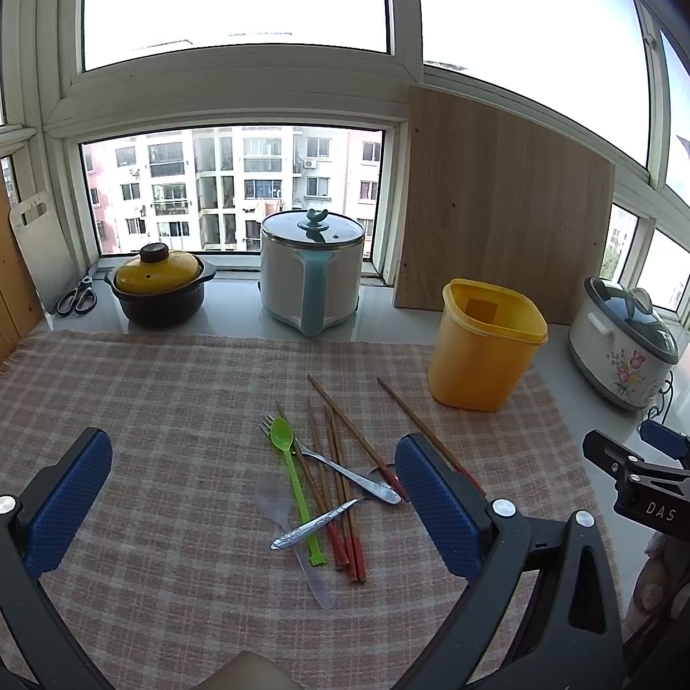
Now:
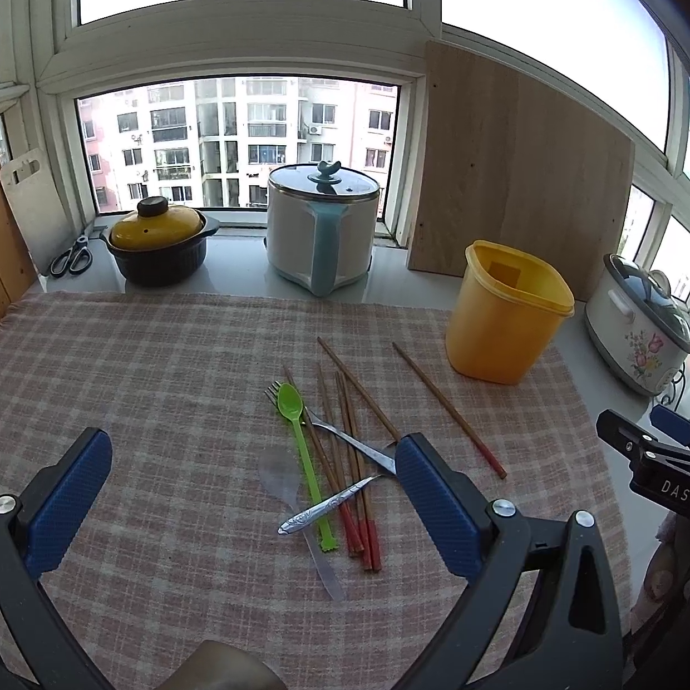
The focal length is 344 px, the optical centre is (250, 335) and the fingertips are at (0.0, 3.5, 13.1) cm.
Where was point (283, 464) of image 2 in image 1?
[276, 489]
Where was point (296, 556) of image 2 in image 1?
[289, 570]
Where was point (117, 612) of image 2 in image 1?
[125, 621]
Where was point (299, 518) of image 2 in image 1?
[290, 535]
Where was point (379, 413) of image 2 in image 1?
[363, 443]
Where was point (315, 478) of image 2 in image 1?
[304, 501]
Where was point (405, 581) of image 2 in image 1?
[390, 592]
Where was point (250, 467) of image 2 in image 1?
[246, 492]
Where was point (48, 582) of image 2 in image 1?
[59, 594]
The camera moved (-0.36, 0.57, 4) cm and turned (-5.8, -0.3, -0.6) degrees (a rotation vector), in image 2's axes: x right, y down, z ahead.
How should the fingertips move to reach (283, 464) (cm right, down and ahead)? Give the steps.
Same point in image 1: (276, 489)
Lens distortion: too large to triangulate
Depth ≈ 30.1 cm
Right of the camera ≈ 3.0 cm
Down from the camera ≈ 11.9 cm
Offset = (right, down, depth) − fingertips = (3.0, 11.9, 30.1) − (0.0, 3.5, 13.1) = (3.0, 8.4, 17.0) cm
Would the fingertips close on that exact spot? no
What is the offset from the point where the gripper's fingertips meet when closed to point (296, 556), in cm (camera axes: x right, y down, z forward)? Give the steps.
Same point in image 1: (289, 570)
Lens distortion: too large to triangulate
Depth ≈ 23.8 cm
Right of the camera ≈ 3.8 cm
Down from the camera ≈ 18.1 cm
Offset = (right, down, depth) − fingertips = (3.8, 18.1, 23.8) − (0.0, 3.5, 13.1) = (3.8, 14.6, 10.7) cm
Would the fingertips close on that exact spot? no
